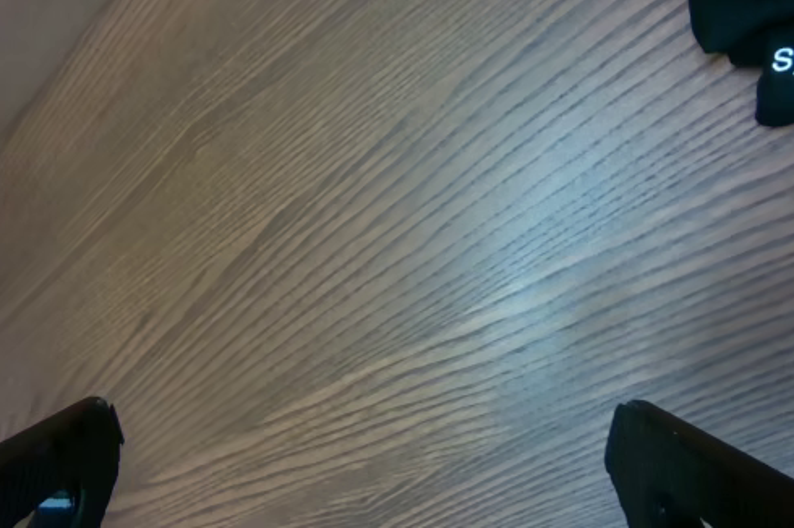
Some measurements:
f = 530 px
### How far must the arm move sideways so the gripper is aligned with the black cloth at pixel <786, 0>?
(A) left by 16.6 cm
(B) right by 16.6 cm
B

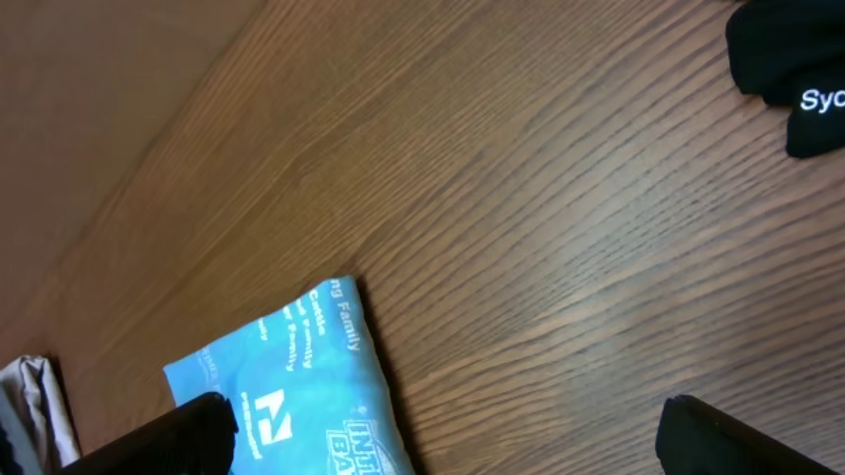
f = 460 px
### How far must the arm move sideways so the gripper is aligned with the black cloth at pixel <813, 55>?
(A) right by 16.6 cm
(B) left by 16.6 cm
A

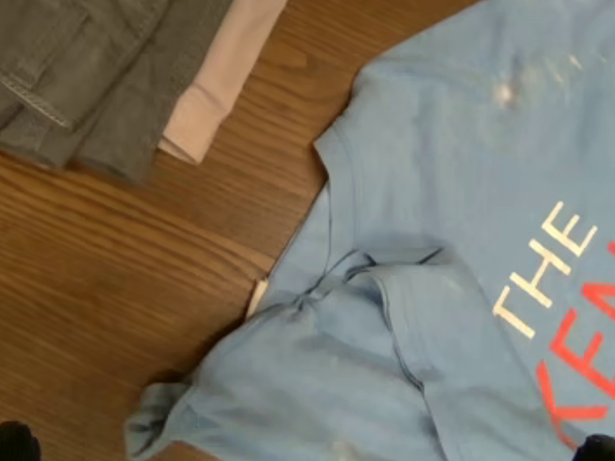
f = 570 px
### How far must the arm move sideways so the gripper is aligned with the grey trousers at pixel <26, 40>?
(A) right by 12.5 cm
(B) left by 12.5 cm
B

